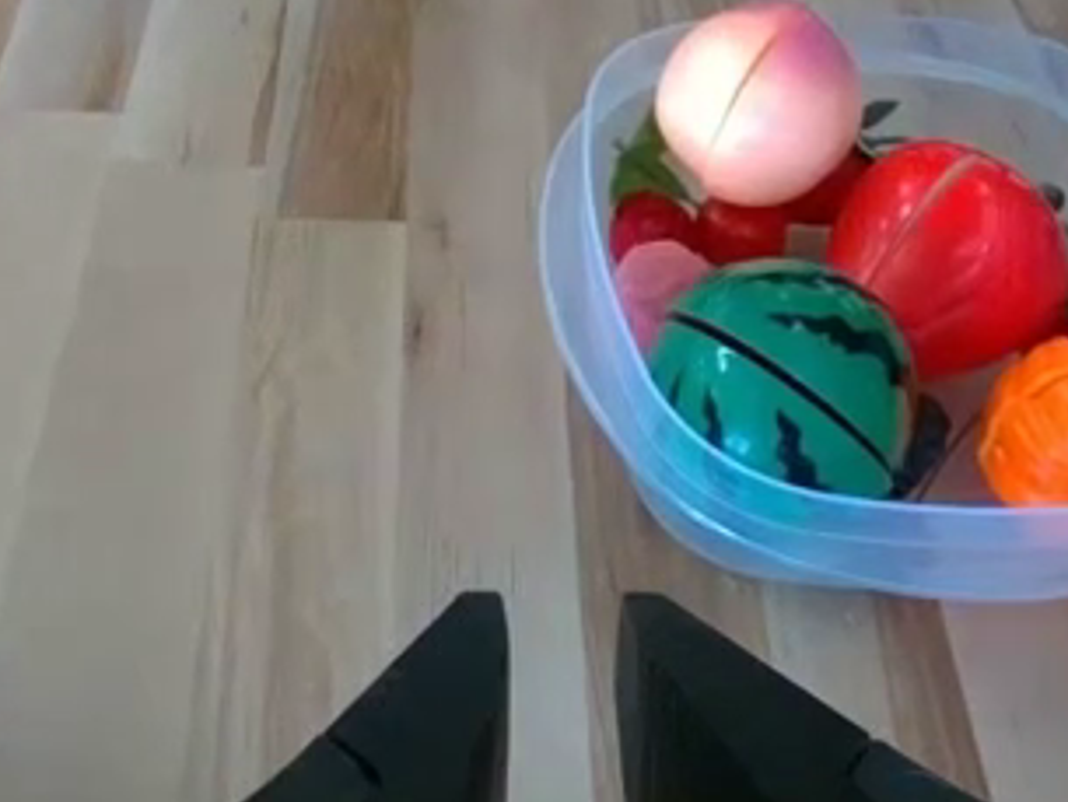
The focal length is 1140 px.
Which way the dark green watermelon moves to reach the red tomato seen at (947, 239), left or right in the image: right.
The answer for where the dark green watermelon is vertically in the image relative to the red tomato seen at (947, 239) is down.
